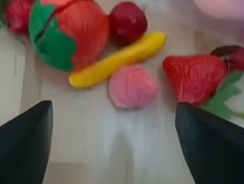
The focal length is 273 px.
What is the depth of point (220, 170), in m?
0.077
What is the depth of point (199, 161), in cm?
8.8
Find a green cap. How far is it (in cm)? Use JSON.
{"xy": [57, 46], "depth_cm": 13.7}
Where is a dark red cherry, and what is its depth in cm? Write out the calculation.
Location: (128, 22)
Edges: (126, 2), (130, 43)
Size in the image = sqrt((130 - 126)**2 + (43 - 2)**2) = 41 px
Real size ~ 2.5 cm
Depth = focal length * real size / size in the image = 273 * 2.5 / 41 = 16.6 cm
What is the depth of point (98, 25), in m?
0.144
